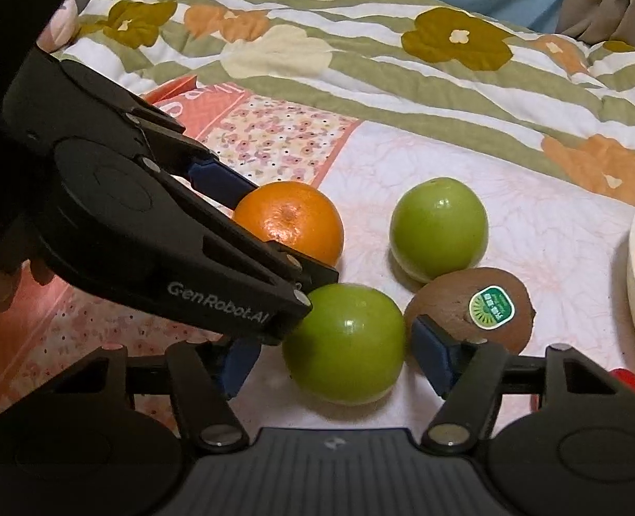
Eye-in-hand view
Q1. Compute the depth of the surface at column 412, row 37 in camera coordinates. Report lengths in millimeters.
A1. approx. 758 mm

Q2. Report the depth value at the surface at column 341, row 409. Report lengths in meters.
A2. approx. 0.168 m

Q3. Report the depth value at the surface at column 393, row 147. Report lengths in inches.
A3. approx. 11.0 in

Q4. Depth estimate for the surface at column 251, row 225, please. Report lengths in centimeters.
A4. approx. 18.1 cm

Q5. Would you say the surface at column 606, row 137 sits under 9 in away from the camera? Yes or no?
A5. no

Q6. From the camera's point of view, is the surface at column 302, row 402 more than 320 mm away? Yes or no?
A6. no

